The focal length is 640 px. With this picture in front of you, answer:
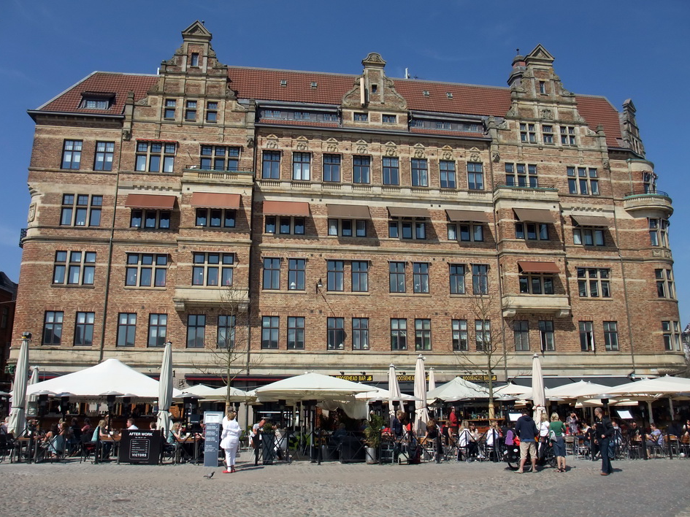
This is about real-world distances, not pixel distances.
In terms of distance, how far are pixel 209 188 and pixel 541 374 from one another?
19.1m

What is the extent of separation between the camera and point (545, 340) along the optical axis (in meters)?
35.6

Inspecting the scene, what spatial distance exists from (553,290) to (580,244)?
368cm

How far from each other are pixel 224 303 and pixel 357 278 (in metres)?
7.37

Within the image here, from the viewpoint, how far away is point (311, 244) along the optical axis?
3453 cm

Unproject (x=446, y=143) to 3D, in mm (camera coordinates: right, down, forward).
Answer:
(5920, -6717, 37202)

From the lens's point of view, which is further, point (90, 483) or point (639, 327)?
point (639, 327)

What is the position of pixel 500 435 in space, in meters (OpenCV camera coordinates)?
(5.37, 6.12, 22.17)

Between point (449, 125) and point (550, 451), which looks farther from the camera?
point (449, 125)

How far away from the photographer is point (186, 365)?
3178 cm

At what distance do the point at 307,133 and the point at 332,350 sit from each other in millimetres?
12276

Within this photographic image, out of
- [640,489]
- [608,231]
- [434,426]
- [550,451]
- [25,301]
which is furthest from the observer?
[608,231]

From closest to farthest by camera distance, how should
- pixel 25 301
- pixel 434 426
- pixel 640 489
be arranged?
pixel 640 489 < pixel 434 426 < pixel 25 301

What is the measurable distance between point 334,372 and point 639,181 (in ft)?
72.4

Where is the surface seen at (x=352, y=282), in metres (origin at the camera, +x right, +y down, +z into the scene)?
(0.39, 1.29, 34.68)

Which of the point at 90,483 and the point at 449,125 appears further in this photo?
the point at 449,125

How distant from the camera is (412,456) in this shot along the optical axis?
20.5 metres

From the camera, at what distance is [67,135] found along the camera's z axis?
34.1 metres

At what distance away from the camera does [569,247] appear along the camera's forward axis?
37219 mm

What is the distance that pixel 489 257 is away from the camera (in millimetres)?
36186

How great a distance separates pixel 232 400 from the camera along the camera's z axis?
26833mm

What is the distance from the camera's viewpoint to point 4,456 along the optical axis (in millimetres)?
19951

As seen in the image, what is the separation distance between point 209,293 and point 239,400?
735 cm
